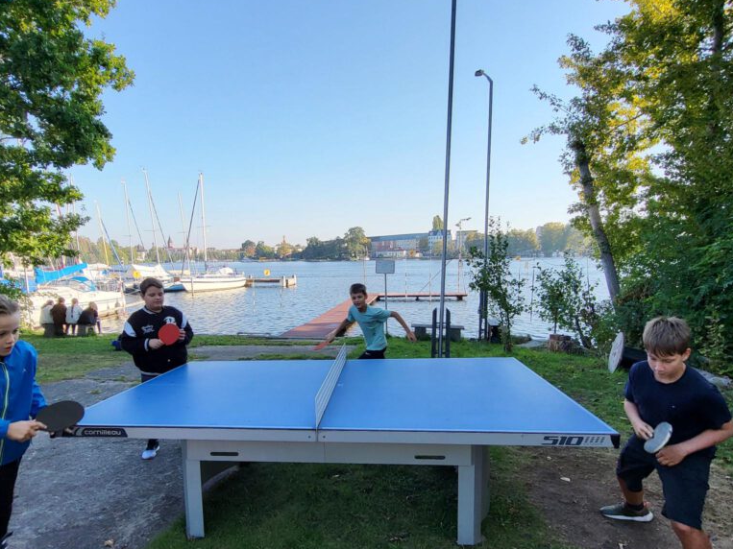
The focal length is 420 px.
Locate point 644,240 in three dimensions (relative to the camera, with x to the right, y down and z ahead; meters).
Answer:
(6.18, -0.69, 9.85)

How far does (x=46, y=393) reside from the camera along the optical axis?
21.9 ft

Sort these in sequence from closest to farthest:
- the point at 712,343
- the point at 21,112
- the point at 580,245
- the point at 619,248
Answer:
1. the point at 712,343
2. the point at 21,112
3. the point at 619,248
4. the point at 580,245

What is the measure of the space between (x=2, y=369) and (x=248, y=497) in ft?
6.76

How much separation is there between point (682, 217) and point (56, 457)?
38.9 ft

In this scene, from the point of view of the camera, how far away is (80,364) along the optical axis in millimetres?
9249

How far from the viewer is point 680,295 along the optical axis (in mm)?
8006

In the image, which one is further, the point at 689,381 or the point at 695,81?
the point at 695,81

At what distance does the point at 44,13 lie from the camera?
1176cm

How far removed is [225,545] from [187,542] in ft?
0.91

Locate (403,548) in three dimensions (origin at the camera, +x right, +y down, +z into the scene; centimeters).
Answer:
(24, 189, 276)

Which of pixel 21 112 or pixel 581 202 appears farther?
pixel 581 202

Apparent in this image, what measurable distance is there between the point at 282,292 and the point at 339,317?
31546 mm

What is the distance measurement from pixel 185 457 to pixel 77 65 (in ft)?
44.7

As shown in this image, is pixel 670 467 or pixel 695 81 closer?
pixel 670 467

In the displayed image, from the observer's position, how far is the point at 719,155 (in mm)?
8135

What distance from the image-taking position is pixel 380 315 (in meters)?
5.48

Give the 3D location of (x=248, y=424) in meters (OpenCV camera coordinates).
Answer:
(-0.71, 0.91, 2.43)

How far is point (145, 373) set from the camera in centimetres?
441

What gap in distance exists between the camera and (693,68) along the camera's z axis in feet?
28.5

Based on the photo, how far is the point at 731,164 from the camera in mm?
7966

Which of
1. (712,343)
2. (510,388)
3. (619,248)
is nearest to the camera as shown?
(510,388)

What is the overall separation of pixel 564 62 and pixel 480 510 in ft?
47.7
